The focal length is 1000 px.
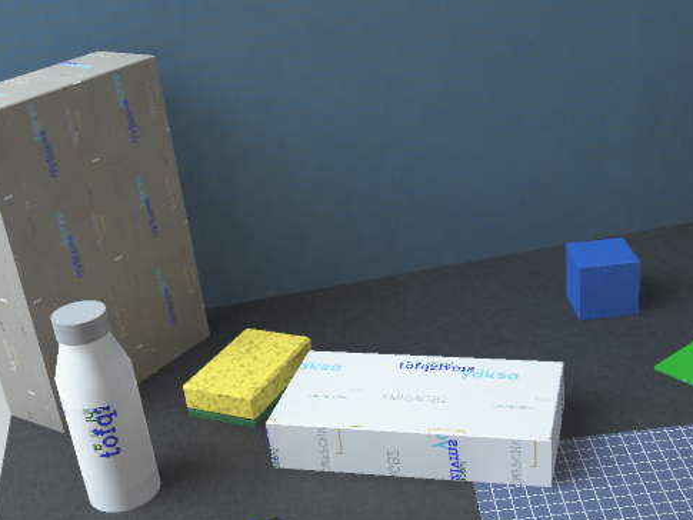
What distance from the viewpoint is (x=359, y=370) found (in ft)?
2.160

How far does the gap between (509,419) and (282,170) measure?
0.318 metres

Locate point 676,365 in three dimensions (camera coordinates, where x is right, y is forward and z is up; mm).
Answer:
(233, 686, -74)

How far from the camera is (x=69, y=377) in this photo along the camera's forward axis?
0.572 m

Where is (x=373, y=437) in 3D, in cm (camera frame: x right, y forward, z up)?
(1.6, 59.7, -10.7)

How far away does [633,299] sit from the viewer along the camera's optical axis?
2.472ft

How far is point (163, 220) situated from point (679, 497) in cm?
40.9

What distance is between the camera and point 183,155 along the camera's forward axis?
31.26 inches

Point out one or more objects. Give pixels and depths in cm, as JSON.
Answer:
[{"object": "sponge", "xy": [246, 377], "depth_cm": 68.5}, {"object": "box", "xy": [420, 417], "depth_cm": 59.9}, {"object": "block", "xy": [602, 279], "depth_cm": 74.6}]

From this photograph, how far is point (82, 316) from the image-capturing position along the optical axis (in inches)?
22.44

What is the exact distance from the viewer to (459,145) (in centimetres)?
83.5

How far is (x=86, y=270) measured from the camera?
688mm

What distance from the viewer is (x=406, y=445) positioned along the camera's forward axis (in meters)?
0.592
